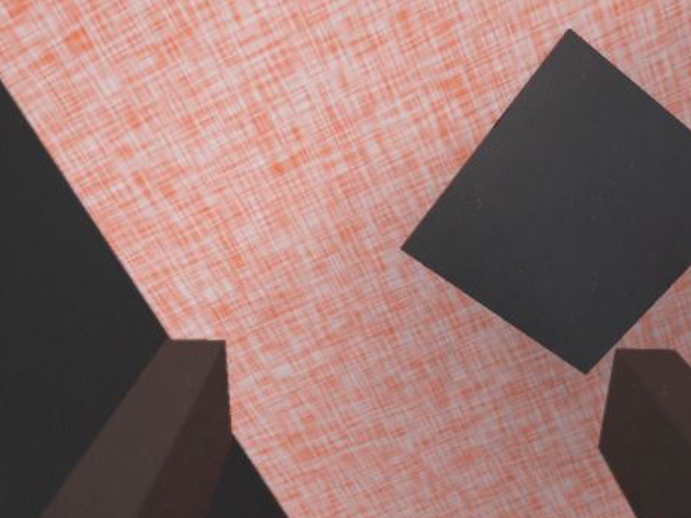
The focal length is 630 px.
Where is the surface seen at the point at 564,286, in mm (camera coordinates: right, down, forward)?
(97, 12, 276)

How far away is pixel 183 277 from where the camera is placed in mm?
282

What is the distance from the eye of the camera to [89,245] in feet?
3.488

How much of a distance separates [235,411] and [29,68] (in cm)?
17.1

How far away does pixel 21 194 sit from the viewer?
1.036 m

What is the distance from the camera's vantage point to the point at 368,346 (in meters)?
0.292

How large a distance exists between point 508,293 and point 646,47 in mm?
112

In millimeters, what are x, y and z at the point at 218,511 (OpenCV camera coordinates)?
(-252, 503, 1247)

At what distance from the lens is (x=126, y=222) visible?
0.900 feet

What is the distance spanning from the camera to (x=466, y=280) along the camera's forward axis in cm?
27.6

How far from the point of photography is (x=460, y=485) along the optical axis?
31.8 cm

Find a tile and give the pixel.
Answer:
(579,207)

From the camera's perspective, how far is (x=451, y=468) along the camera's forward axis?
31.4 centimetres
